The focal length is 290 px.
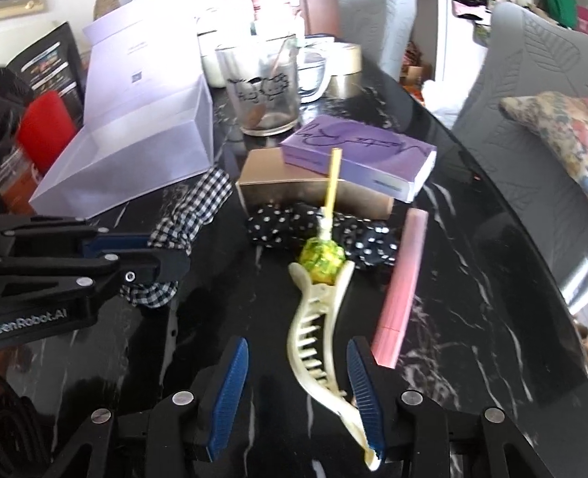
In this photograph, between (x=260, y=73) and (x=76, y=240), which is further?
(x=260, y=73)

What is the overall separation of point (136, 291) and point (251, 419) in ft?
0.312

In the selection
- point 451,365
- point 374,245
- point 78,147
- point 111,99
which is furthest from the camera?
point 111,99

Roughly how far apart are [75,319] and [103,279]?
2.4cm

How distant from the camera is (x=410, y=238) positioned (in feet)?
0.547

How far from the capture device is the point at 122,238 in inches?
5.66

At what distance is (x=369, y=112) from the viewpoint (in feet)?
1.058

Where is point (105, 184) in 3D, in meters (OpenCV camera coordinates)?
(-0.192, -0.061, 0.245)

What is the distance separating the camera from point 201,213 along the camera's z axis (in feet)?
0.555

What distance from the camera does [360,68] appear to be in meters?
0.457

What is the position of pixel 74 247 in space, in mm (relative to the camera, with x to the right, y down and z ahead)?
(-130, 2, 133)

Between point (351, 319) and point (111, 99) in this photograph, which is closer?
point (351, 319)

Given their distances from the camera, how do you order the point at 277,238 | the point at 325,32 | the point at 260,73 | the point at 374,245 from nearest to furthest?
the point at 374,245 → the point at 277,238 → the point at 260,73 → the point at 325,32

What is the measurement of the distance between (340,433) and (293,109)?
294mm

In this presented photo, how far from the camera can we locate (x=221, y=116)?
37.4 centimetres

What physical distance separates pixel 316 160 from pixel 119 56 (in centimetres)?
49.0

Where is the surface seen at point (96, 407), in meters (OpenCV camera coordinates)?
(-0.126, 0.103, 0.126)

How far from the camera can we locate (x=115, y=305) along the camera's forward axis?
7.03 inches

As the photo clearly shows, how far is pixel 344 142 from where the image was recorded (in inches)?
6.72

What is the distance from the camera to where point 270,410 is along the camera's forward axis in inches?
4.82

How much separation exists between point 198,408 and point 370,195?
0.151 metres

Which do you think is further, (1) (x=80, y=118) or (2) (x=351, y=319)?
(1) (x=80, y=118)

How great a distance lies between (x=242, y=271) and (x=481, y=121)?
0.470 metres
